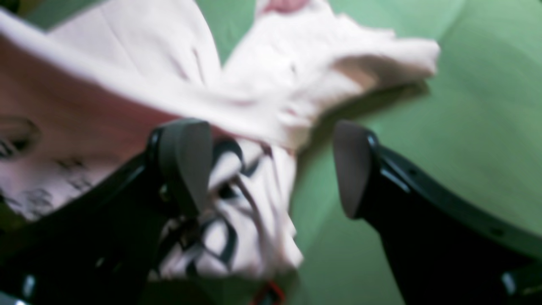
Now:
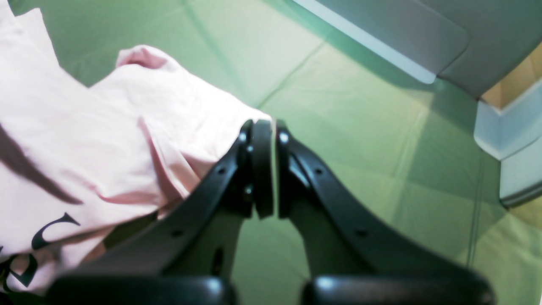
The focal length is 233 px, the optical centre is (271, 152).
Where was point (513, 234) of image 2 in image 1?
out of view
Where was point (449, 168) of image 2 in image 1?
out of view
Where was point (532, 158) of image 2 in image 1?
out of view
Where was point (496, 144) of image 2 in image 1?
out of view
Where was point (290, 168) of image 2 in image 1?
on the gripper
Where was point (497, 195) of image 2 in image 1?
out of view
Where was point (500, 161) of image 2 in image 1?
out of view
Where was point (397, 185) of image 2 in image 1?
out of view
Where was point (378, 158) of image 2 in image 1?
out of view
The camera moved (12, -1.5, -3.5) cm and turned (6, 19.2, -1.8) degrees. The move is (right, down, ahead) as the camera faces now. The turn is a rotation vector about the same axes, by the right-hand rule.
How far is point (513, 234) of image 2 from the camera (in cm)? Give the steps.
Same point in image 1: out of view, so can't triangulate
Estimated depth: about 36.8 cm
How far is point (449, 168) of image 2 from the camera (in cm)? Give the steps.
Same point in image 1: out of view, so can't triangulate
Estimated depth: about 41.1 cm
